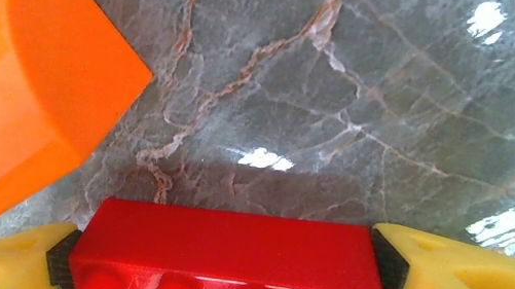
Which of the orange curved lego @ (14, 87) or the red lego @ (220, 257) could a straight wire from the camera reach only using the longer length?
the red lego
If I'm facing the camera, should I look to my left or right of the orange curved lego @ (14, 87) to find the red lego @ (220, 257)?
left
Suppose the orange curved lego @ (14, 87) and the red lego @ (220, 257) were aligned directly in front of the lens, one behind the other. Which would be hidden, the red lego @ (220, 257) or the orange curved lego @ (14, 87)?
the red lego
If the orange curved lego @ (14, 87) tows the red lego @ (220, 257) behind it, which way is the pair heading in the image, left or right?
left
